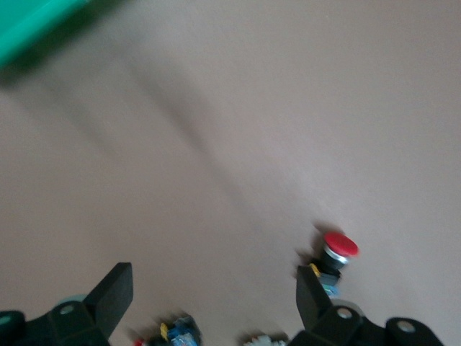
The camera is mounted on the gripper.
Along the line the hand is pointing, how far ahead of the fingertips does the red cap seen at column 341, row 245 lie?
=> 13.7 centimeters
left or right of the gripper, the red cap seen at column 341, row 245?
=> right
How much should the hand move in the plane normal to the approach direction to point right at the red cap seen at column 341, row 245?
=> 12.9 centimeters right, then 2.5 centimeters down
